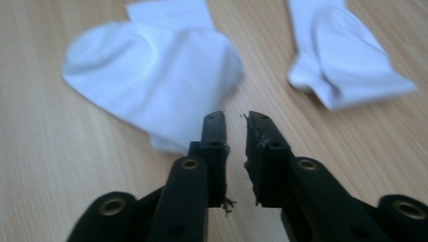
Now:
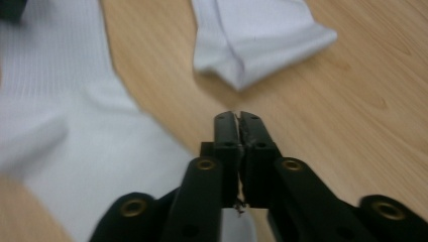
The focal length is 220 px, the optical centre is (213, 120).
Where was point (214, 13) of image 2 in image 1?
[310, 43]
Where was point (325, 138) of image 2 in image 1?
[387, 171]
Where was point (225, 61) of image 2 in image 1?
[319, 84]
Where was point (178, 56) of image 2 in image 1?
[276, 70]
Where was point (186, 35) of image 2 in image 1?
[284, 55]
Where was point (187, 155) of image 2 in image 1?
hidden
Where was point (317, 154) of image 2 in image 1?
[379, 182]
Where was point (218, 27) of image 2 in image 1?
[311, 55]
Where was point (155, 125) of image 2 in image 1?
hidden
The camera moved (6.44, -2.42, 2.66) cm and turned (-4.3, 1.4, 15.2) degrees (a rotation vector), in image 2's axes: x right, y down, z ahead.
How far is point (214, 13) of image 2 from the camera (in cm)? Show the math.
Same point in image 1: (310, 43)
Lens distortion: small
Without the rotation = (310, 43) rotated by (4.3, -1.4, -15.2) degrees = (281, 2)
Disparity in x = 281 - 214 = 67 px
Pixels from centre = 281 - 213 = 68 px
Depth = (focal length · move right - pixels from centre · move ahead) / disparity = (220 · 6.44 - 68 · 2.66) / 67 = (1416.8 - 180.88) / 67 = 1235.92 / 67 = 18.4 cm
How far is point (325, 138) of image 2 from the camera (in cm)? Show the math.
Same point in image 1: (387, 171)
Lens distortion: small
Without the rotation = (387, 171) rotated by (4.3, -1.4, -15.2) degrees = (382, 108)
Disparity in x = 382 - 325 = 57 px
Pixels from centre = 382 - 213 = 169 px
Depth = (focal length · move right - pixels from centre · move ahead) / disparity = (220 · 6.44 - 169 · 2.66) / 57 = (1416.8 - 449.54) / 57 = 967.26 / 57 = 17.0 cm
